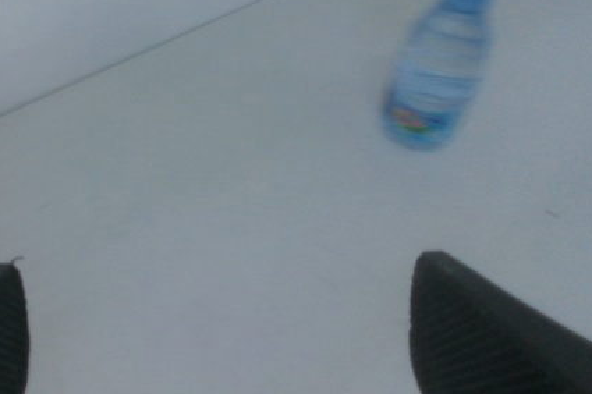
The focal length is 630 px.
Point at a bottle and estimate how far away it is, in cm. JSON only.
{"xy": [439, 68], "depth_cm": 44.6}
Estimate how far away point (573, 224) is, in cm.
48.8
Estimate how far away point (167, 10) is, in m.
0.615
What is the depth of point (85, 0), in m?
0.558
